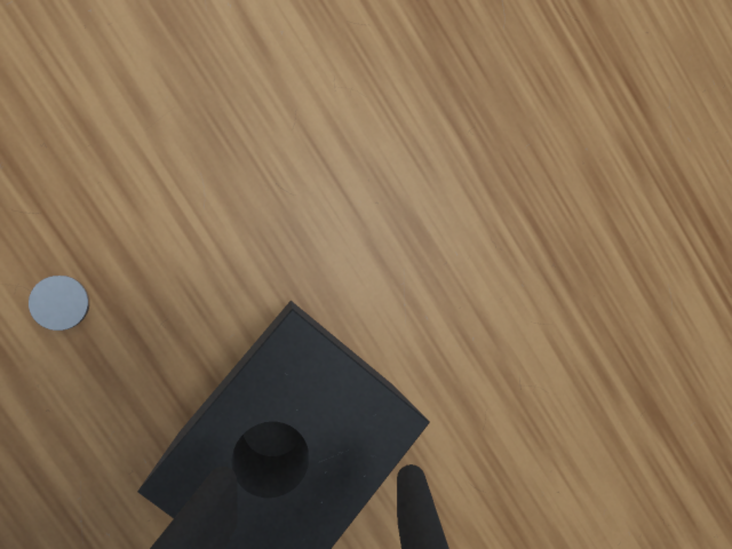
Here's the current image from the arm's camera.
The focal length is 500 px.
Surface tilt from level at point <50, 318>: 0°
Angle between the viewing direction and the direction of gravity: 9°
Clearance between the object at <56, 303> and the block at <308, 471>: 2.2 in
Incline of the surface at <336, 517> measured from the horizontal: 0°
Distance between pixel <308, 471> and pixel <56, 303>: 4.6 in
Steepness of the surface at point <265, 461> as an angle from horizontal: 89°
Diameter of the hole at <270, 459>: 0.9 in
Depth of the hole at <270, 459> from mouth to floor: 1.4 in
